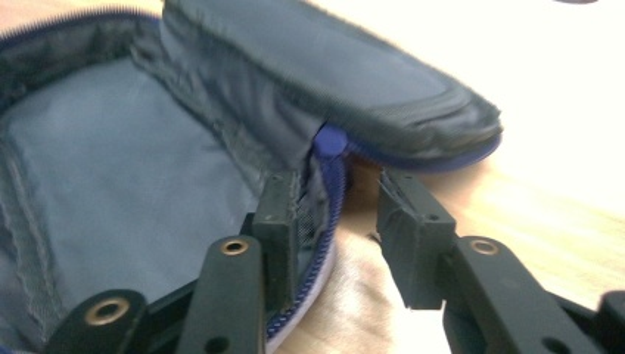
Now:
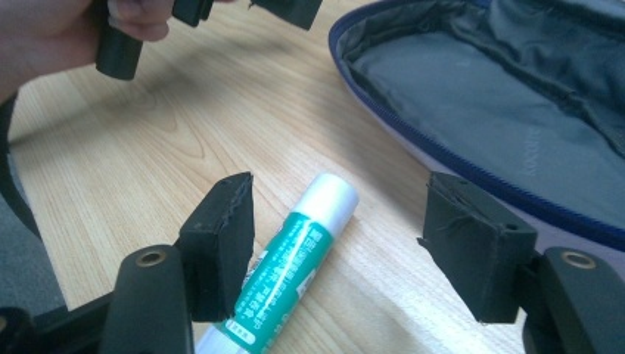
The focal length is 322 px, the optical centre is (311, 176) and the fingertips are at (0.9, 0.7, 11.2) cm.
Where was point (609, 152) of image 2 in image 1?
[238, 189]
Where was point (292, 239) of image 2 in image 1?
out of view
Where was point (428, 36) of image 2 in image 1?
[106, 65]
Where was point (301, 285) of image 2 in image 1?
out of view
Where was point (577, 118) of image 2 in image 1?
[220, 151]
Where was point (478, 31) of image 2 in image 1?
[157, 54]
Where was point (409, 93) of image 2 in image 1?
[50, 148]
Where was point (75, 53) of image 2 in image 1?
out of view
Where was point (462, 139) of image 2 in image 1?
[87, 203]
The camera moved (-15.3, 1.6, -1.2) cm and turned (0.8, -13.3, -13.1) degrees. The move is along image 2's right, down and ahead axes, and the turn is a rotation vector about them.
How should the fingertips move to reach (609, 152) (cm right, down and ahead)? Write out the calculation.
In image 1: (238, 189)
Lens distortion: small
Without the rotation = (238, 189) rotated by (-0.8, 13.3, 13.1) degrees = (312, 185)
Disparity in x = 312 − 609 = -297 px
Pixels from centre = 312 − 311 = 1 px
Depth = (focal length × move right − pixels from centre × move ahead) / disparity = (322 × (-15.3) − 1 × (-1.2)) / (-297) = (-4926.6 − (-1.2)) / (-297) = -4925.4 / (-297) = 16.6 cm
Right of the camera = (x − centre x) × depth / focal length = (609 − 311) × 16.6 / 322 = 15.4 cm
Down from the camera = (y − centre y) × depth / focal length = (152 − 176) × 16.6 / 322 = -1.2 cm
Offset = (right, down, depth) − fingertips = (15.4, -1.2, 16.6) − (0.9, 0.7, 11.2) = (14.5, -1.9, 5.4) cm
Between the fingers? no
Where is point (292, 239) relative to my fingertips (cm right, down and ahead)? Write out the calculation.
In image 1: out of view, so can't triangulate
Depth ≈ 14.0 cm
Right of the camera = (x − centre x) × depth / focal length = (292 − 311) × 14.0 / 322 = -0.8 cm
Down from the camera = (y − centre y) × depth / focal length = (239 − 176) × 14.0 / 322 = 2.7 cm
Offset = (right, down, depth) − fingertips = (-0.8, 2.7, 14.0) − (0.9, 0.7, 11.2) = (-1.7, 2.0, 2.8) cm
Between the fingers? no
